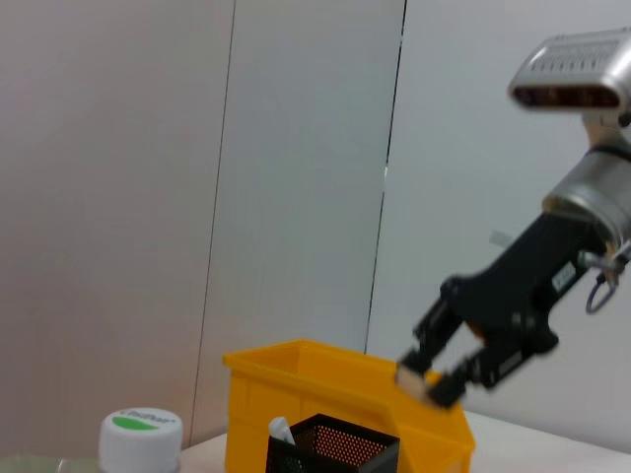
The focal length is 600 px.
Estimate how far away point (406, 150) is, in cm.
97.1
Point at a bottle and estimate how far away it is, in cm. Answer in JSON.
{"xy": [141, 439], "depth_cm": 23.1}
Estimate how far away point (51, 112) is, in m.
0.485
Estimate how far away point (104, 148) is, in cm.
52.9
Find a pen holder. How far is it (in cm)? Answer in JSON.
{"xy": [331, 445], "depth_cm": 47.2}
